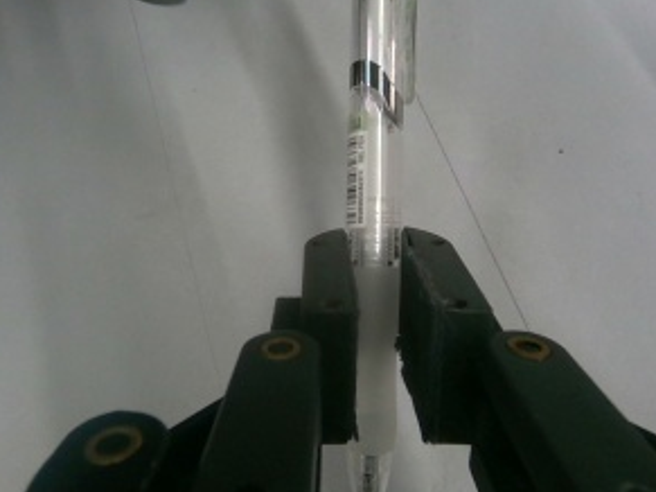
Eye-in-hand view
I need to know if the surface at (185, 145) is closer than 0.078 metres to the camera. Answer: no
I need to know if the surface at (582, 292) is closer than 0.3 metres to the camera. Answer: yes
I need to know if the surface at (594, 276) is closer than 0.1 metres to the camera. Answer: no
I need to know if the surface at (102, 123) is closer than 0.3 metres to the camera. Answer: yes
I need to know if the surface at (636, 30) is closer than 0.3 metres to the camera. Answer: yes
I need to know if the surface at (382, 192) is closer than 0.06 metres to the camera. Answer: no
